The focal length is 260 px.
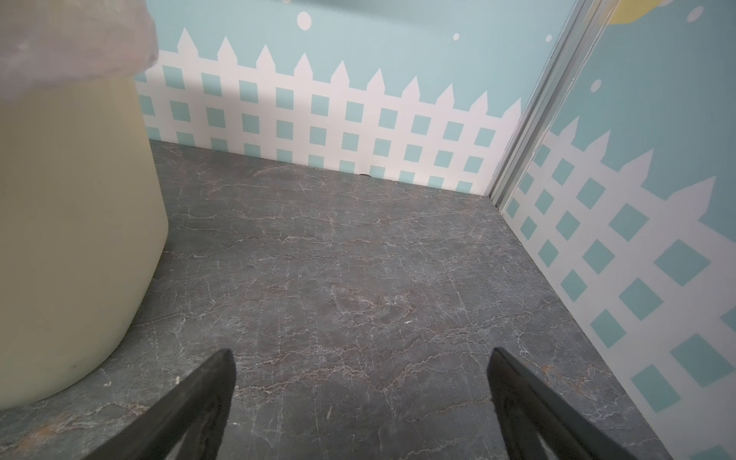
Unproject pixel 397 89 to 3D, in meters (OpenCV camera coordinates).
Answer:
(0.061, -0.215, 0.445)

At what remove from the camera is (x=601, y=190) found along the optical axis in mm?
320

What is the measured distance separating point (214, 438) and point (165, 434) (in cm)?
2.8

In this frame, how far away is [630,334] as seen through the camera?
27.0 cm

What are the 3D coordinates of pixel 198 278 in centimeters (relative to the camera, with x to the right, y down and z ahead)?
(-15.6, 4.9, 24.4)

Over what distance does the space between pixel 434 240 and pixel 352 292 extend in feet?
0.50

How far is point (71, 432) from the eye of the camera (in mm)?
149

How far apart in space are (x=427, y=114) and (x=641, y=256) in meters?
0.34

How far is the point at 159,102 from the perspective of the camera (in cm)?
45.5

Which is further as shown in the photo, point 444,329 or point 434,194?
point 434,194

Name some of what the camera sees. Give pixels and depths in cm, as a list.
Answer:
- grey marble-look tabletop [337, 258]: 29.8 cm
- cream bin [71, 219]: 13.6 cm

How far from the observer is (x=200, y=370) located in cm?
8.3

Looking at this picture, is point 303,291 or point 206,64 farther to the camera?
point 206,64

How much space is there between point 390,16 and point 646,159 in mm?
367

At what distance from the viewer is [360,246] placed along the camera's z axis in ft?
1.05

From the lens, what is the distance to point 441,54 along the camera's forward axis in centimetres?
41.6

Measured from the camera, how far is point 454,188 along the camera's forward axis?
1.778 ft

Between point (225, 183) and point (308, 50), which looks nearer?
point (225, 183)
